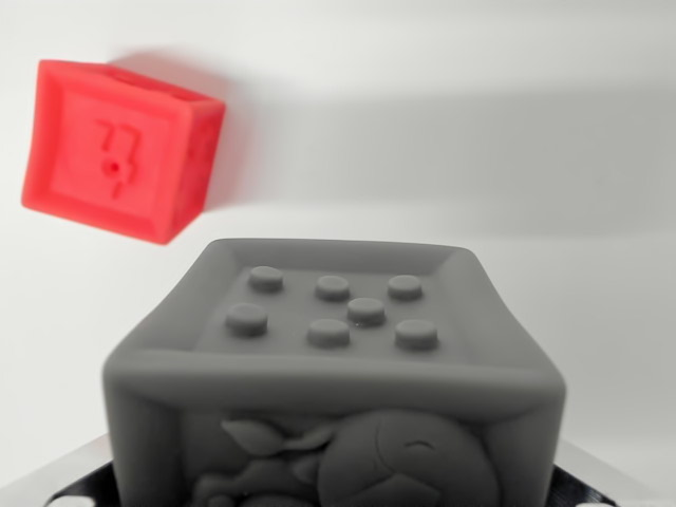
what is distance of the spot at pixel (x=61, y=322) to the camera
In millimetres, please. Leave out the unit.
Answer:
266
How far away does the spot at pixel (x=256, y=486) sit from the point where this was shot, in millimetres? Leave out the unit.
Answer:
74
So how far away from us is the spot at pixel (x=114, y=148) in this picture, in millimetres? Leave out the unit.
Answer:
194
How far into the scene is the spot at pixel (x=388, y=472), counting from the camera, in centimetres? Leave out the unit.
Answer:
7.0
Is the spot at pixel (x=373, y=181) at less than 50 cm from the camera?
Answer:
yes
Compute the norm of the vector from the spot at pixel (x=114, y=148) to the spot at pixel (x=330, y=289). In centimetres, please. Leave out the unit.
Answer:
14.1
